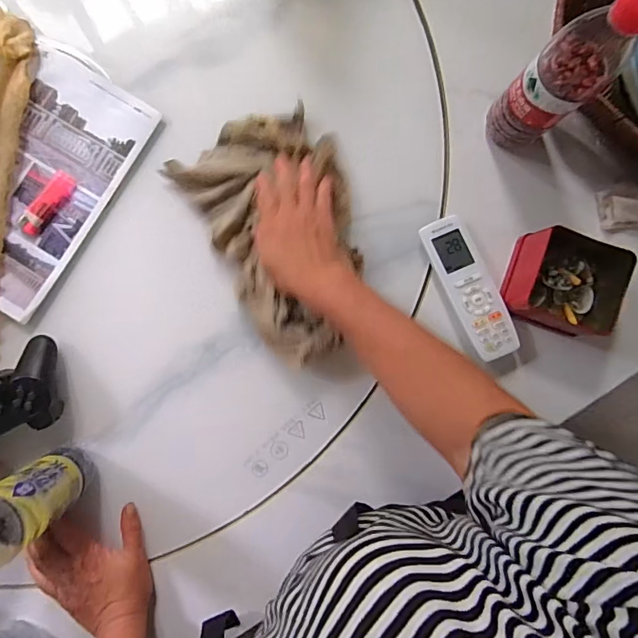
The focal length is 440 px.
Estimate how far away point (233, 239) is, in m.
0.460
